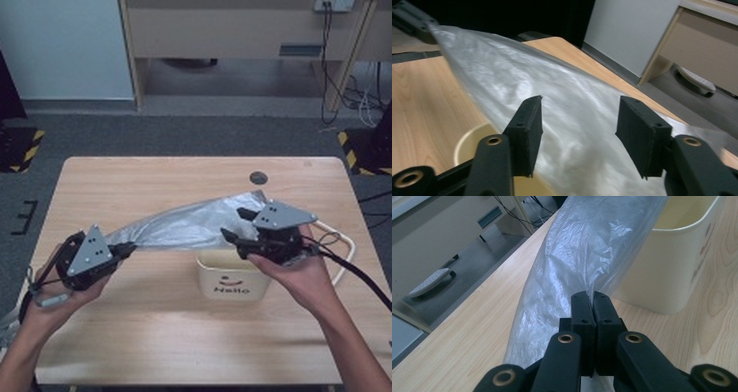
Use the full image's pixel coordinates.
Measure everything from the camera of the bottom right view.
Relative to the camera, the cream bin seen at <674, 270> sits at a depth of 205 mm.
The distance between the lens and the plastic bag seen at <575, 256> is 140 mm.
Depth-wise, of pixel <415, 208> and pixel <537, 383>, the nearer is pixel <537, 383>.
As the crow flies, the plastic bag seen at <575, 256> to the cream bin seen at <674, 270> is 127 mm.
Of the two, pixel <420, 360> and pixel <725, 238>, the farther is pixel <420, 360>.
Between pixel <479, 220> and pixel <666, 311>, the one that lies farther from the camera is pixel <479, 220>.
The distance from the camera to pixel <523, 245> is 547 mm.
